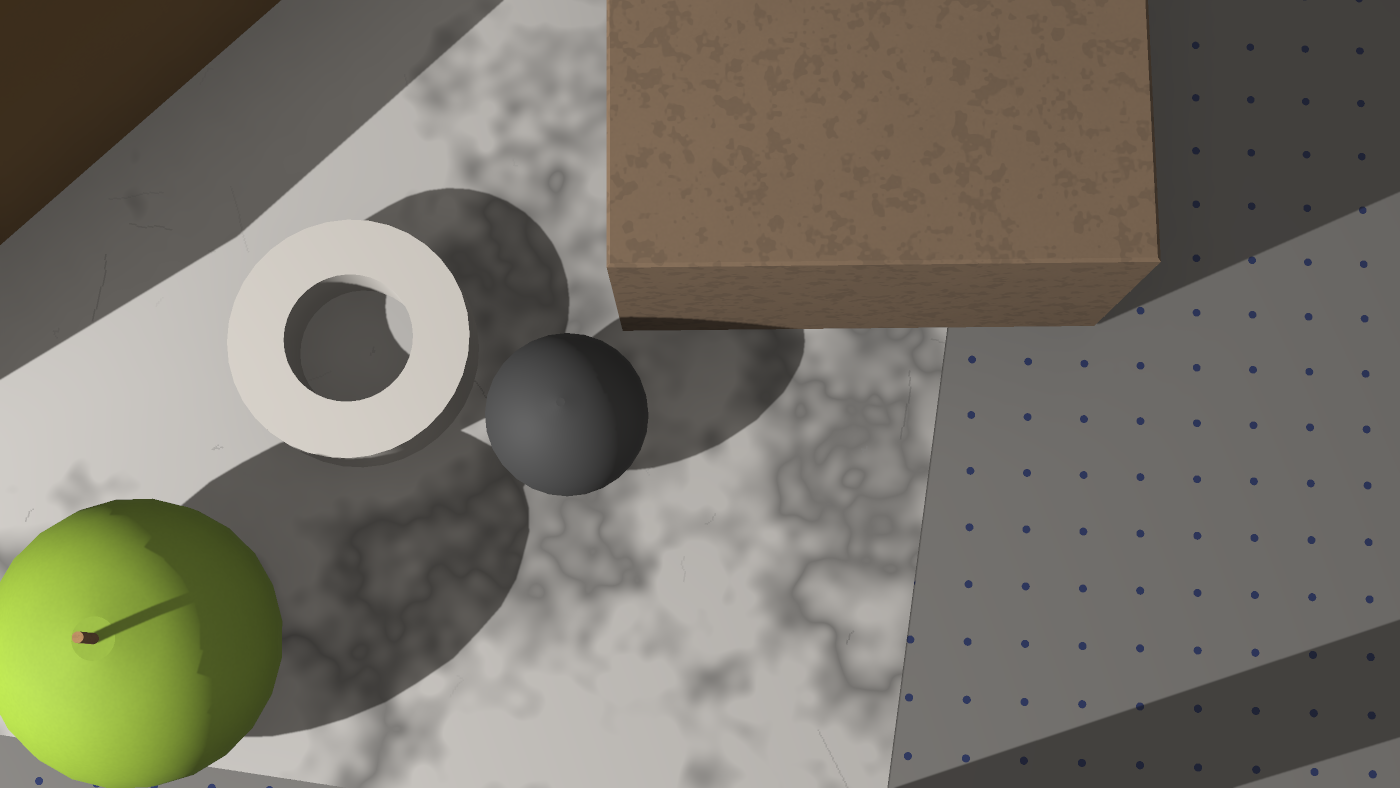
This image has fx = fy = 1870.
Tell me the distance between the camera and the spot at x=1013, y=117.
A) 41.3 centimetres
B) 19.5 centimetres
C) 87.6 centimetres

A) 41.3 centimetres

Tell me the distance between the camera and the ball @ x=566, y=414.
A) 43.8 centimetres
B) 67.8 centimetres

A) 43.8 centimetres

Tell me the distance between the camera and the spot at x=161, y=26.
A) 21.7 centimetres
B) 46.0 centimetres

B) 46.0 centimetres

Tell me the distance between the camera and the spot at x=782, y=270.
A) 41.4 centimetres
B) 20.4 centimetres
C) 169.7 centimetres
D) 83.8 centimetres

A) 41.4 centimetres

Tell me the distance between the camera and the spot at x=270, y=252.
A) 174.1 centimetres
B) 112.2 centimetres
C) 46.6 centimetres
D) 72.3 centimetres

C) 46.6 centimetres

